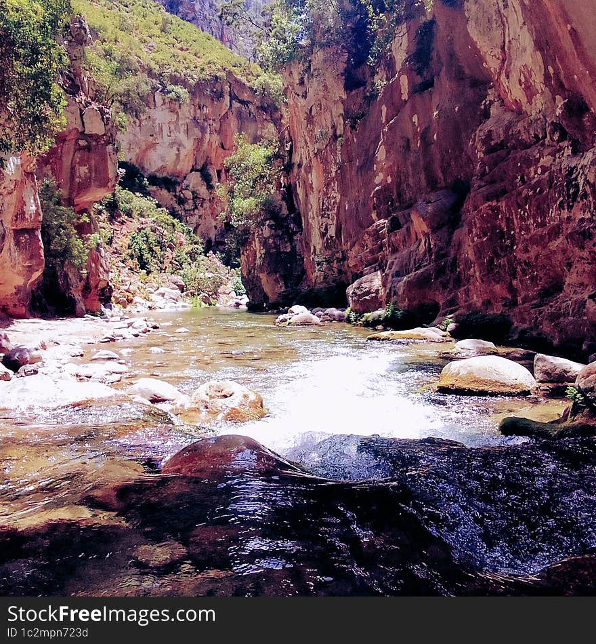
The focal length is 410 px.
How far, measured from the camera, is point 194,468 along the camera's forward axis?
345cm

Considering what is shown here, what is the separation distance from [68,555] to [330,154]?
27.0 metres

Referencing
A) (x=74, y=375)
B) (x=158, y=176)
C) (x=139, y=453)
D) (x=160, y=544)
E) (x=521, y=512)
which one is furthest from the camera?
(x=158, y=176)

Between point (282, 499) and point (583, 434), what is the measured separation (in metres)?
3.42

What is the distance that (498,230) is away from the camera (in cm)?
1305

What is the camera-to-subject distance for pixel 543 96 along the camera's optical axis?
440 inches

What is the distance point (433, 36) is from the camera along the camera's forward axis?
1833 cm

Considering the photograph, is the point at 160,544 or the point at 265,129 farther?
the point at 265,129

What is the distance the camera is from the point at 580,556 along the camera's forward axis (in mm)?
2258

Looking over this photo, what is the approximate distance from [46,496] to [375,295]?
17.8 meters

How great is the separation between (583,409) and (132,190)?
55503 millimetres

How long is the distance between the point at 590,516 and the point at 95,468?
12.6 ft

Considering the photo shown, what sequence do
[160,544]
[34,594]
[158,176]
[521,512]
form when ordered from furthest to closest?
1. [158,176]
2. [521,512]
3. [160,544]
4. [34,594]

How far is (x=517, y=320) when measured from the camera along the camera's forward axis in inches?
489

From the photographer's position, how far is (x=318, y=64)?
25453 millimetres

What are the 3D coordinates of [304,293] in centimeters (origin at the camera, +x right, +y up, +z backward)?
(46, 200, -2928)

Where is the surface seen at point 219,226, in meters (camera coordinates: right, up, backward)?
(-11.05, 13.44, -58.22)

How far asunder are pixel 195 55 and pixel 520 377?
68260 millimetres

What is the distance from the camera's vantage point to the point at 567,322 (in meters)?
10.2

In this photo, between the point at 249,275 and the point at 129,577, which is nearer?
the point at 129,577

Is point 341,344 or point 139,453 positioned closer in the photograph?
point 139,453

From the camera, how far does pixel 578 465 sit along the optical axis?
3.56 m

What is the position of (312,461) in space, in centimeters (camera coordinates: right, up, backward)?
(15, -140, -415)
